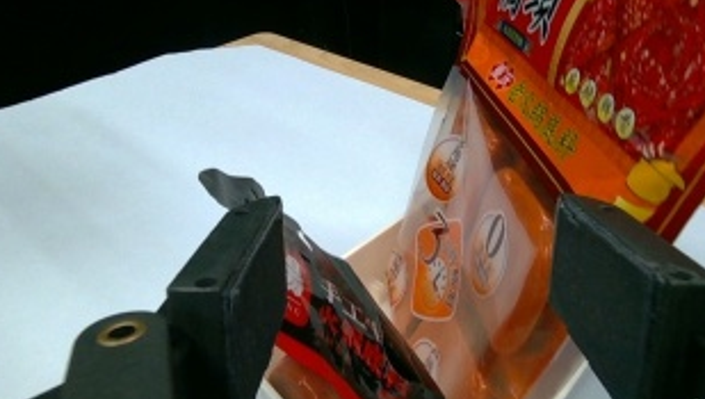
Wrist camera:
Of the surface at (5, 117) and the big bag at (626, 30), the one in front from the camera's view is the big bag at (626, 30).
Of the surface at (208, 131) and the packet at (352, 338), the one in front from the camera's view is the packet at (352, 338).
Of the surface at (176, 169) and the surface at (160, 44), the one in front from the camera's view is the surface at (176, 169).
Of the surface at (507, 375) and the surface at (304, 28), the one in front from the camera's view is the surface at (507, 375).
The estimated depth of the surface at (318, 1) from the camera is 63.2 inches.
